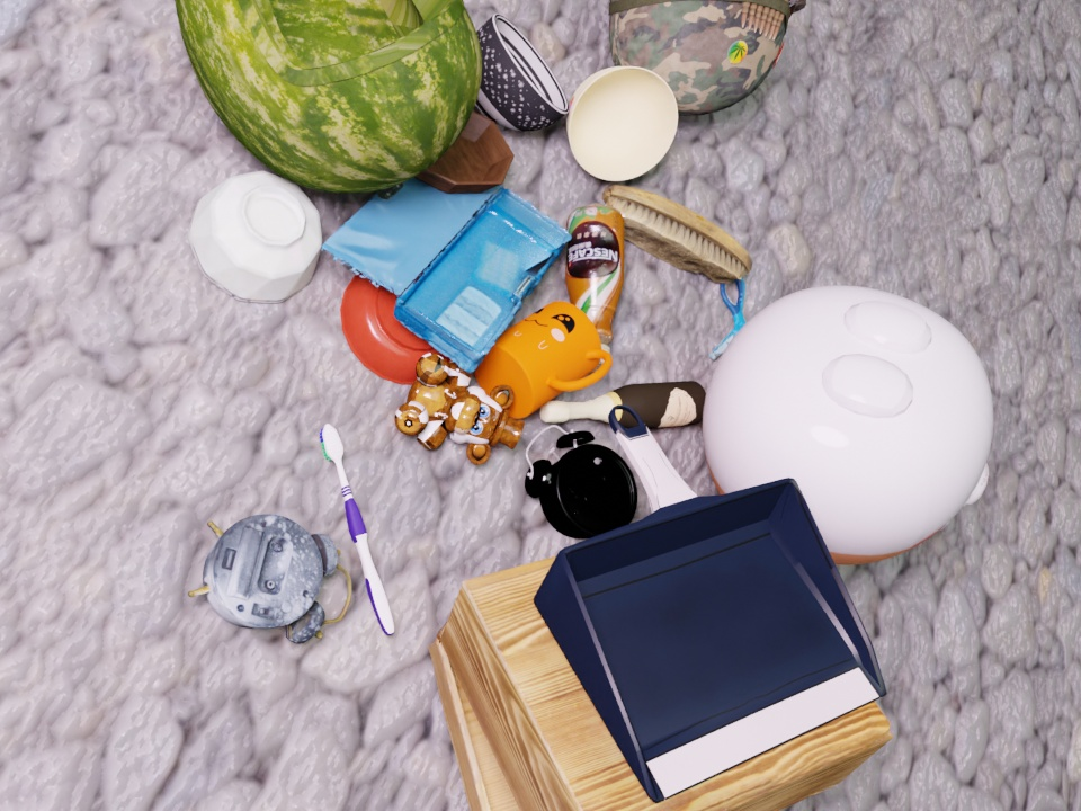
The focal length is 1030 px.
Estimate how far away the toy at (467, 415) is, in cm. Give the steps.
Opposite edges: (411, 384), (518, 442)
Physical span ≈ 11.0 cm
Span in the image = √((518 − 411)² + (442 − 384)²) = 122 px
Depth = focal length × physical span / span in the image = 1030 × 11.0 / 122 = 92.9 cm
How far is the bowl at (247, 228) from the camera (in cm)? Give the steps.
Opposite edges: (188, 236), (322, 236)
Physical span ≈ 11.6 cm
Span in the image = 322 − 188 = 134 px
Depth = focal length × physical span / span in the image = 1030 × 11.6 / 134 = 89.2 cm
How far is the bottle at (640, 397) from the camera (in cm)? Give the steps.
Opposite edges: (540, 410), (704, 403)
Physical span ≈ 16.3 cm
Span in the image = √((704 − 540)² + (410 − 403)²) = 164 px
Depth = focal length × physical span / span in the image = 1030 × 16.3 / 164 = 102.4 cm
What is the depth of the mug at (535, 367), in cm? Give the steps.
Opposite edges: (480, 387), (593, 324)
Physical span ≈ 12.0 cm
Span in the image = √((593 − 480)² + (387 − 324)²) = 129 px
Depth = focal length × physical span / span in the image = 1030 × 12.0 / 129 = 95.8 cm
